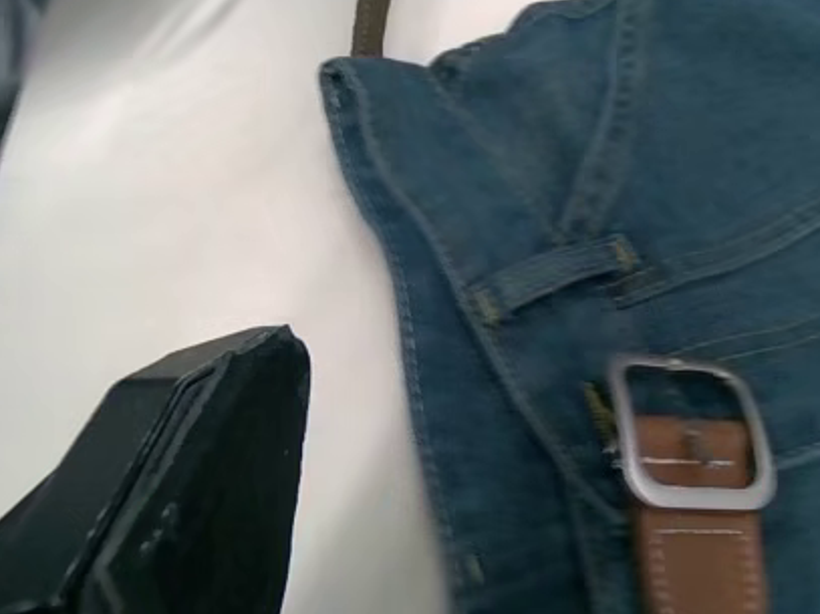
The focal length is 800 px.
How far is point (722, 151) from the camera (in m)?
0.268
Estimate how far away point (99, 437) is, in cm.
6.5
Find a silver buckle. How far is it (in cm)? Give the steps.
Position in the image: (754, 496)
Endpoints: (619, 432), (764, 432)
Size in the image = 764 - 619 = 145 px
True size ≈ 3.7 cm
Depth = focal length · true size / size in the image = 800 · 3.7 / 145 = 20.4 cm
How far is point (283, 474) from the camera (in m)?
0.087
